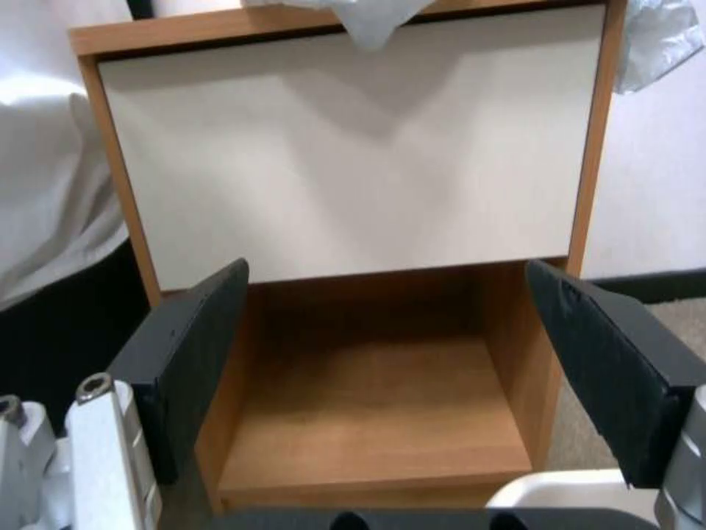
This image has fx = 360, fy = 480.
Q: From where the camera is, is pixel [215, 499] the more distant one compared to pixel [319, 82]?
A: Yes.
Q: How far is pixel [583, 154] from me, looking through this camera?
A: Somewhere near 27.7 centimetres.
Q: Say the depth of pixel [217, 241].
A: It's about 30.5 centimetres away.
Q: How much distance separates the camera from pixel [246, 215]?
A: I'd say 29.6 centimetres.
